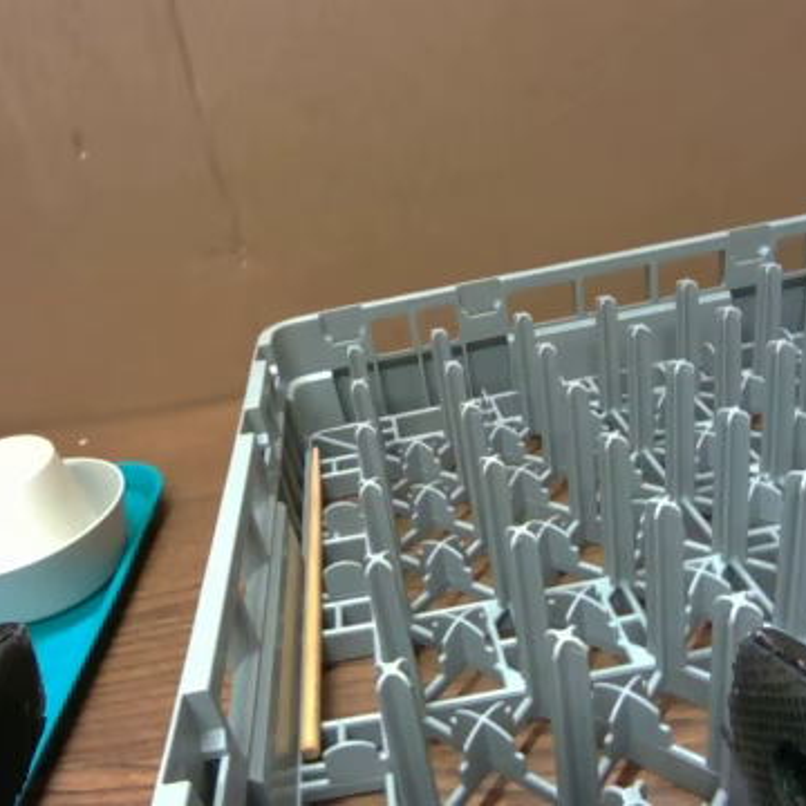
Question: What left-right shift would put the TCP in line with the bowl located at x=41, y=558? Answer in cm.
Answer: left: 18.2 centimetres

Question: right shift needed to reach the thin wooden stick located at x=312, y=594?
Answer: no

Question: Would the gripper still be short of the thin wooden stick located at x=312, y=594 after advancing 31 centimetres in the direction it points?
Answer: no

Question: What forward advance puts the fingertips level with the bowl located at x=41, y=558? Answer in cm.
Answer: about 23.9 centimetres

